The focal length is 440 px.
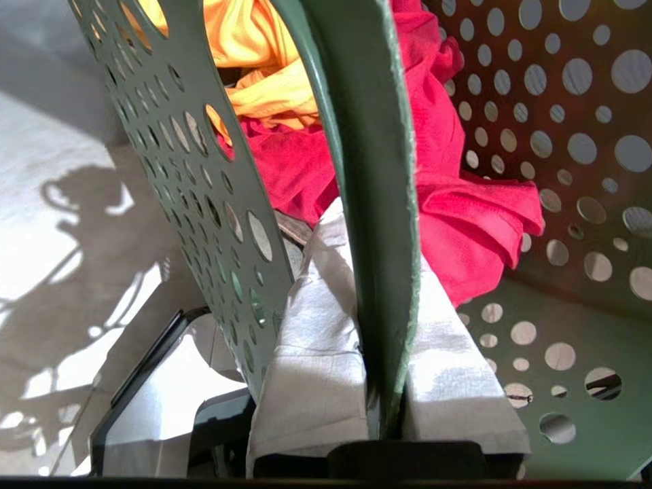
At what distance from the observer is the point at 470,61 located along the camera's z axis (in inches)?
10.25

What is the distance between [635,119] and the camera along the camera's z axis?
19.7cm

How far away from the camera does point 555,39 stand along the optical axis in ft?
0.695

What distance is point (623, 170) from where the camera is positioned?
20.9 cm

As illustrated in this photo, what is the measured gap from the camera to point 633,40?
0.623 feet

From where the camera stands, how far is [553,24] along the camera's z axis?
0.703 ft

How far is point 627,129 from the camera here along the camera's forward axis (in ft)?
0.660

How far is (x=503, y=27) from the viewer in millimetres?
235
